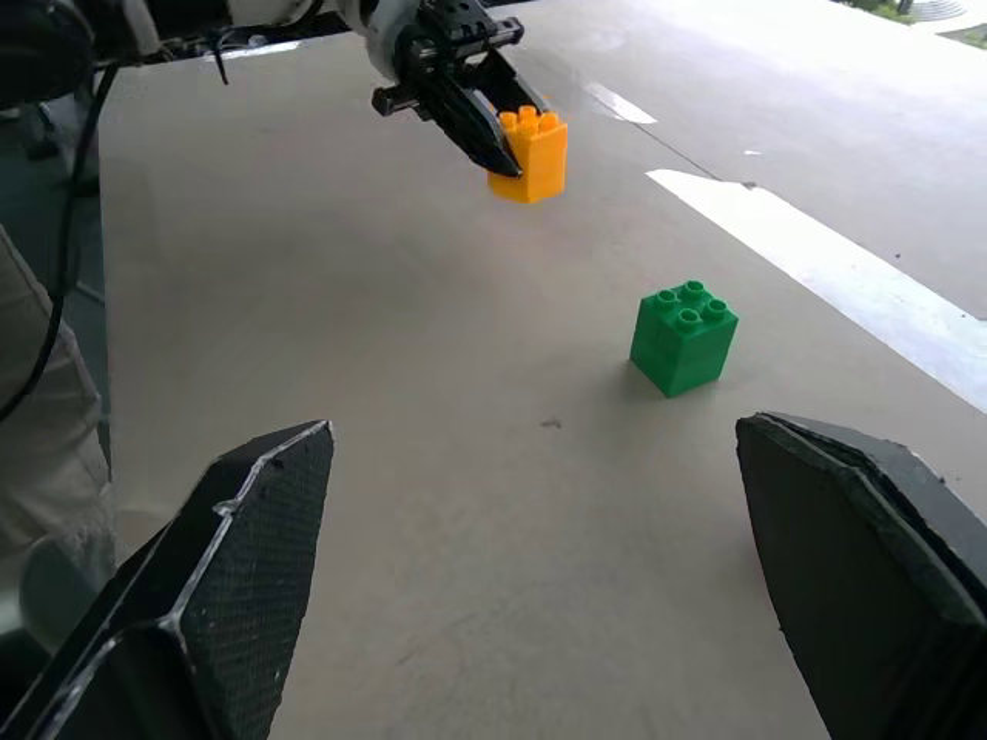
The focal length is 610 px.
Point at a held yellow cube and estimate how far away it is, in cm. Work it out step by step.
Pixel: (529, 150)
Opposite edges: (522, 202), (540, 113)
Size in pixels = √((540 − 522)² + (202 − 113)²) = 91 px
Actual size ≈ 4.9 cm
Distance = focal length × actual size / size in pixels = 610 × 4.9 / 91 = 32.8 cm
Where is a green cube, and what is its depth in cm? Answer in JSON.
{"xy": [685, 335], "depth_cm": 25.3}
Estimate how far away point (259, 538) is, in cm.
7.2
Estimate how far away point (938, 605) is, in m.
0.06
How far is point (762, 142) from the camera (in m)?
0.46
